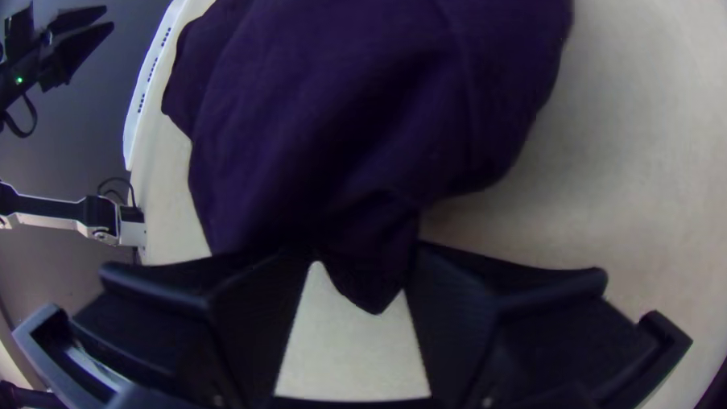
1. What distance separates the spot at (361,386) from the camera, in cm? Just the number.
14.4
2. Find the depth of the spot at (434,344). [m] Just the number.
0.075
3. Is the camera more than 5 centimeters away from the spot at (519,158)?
yep
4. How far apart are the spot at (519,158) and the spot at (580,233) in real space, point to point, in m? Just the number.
0.043
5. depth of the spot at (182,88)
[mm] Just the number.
273
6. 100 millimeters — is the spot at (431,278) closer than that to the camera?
yep
